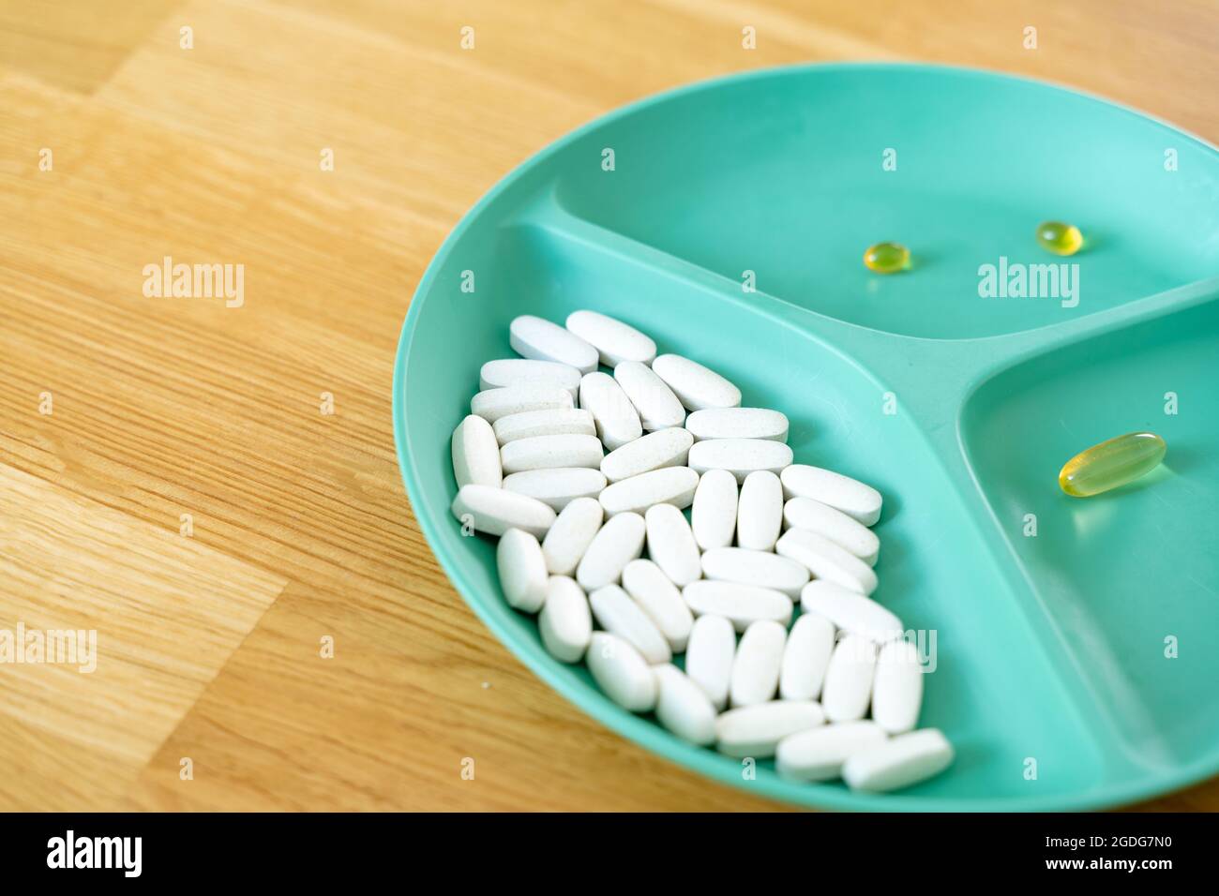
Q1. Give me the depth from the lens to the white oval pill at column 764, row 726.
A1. approximately 30.6 centimeters

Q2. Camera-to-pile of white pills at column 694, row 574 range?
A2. approximately 33.1 centimeters

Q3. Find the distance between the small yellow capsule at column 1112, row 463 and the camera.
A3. approximately 34.9 centimeters

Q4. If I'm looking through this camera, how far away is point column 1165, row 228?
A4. approximately 40.3 centimeters

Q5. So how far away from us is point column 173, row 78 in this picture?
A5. approximately 45.4 centimeters

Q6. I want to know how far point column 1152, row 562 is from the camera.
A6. approximately 34.3 centimeters

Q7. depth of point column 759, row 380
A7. approximately 37.5 centimeters

